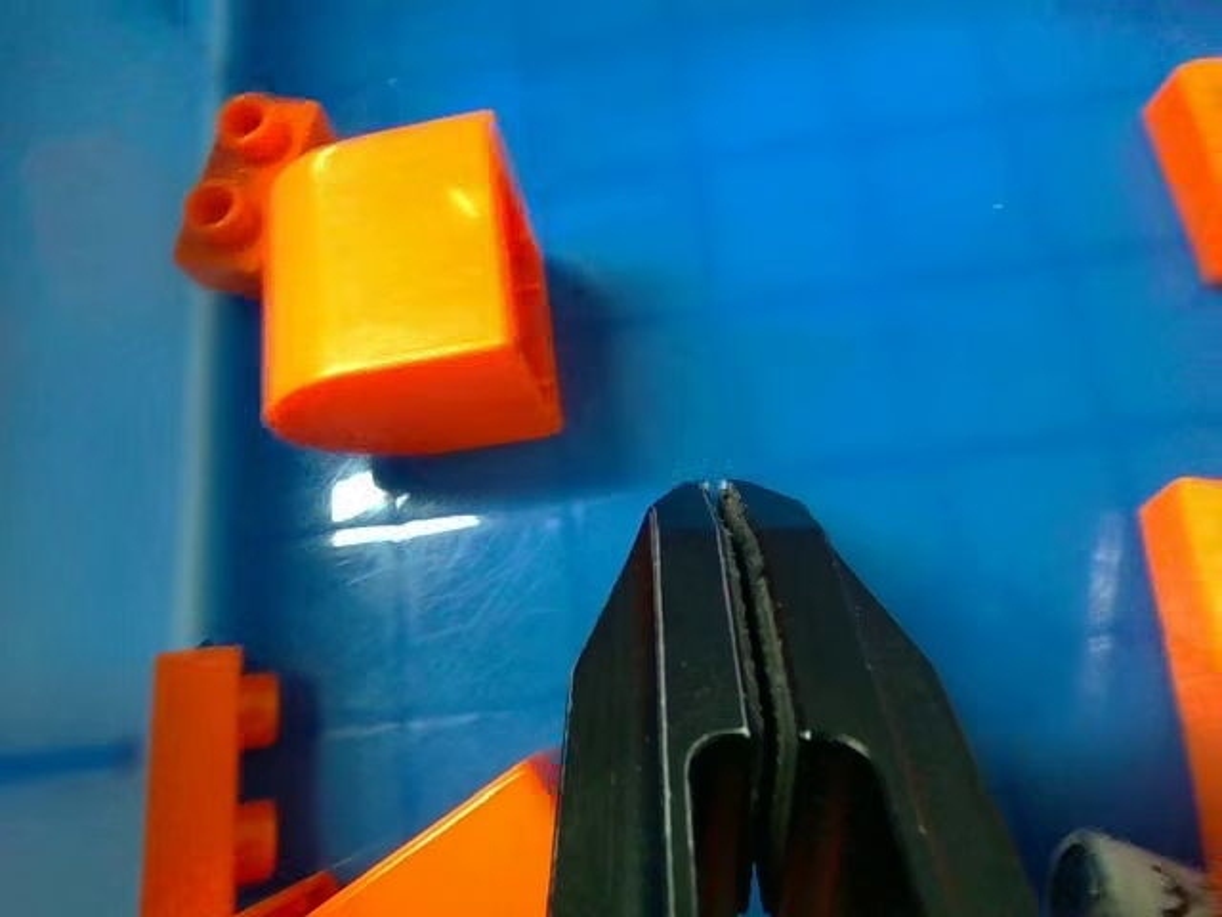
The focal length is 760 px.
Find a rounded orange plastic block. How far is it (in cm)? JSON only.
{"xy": [405, 304], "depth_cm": 9.2}
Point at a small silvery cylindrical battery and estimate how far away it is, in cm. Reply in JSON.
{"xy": [1104, 877], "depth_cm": 8.3}
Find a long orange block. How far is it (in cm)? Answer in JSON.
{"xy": [1180, 520], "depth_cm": 9.7}
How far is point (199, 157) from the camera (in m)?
0.133
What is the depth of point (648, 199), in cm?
12.4
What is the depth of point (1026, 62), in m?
0.127
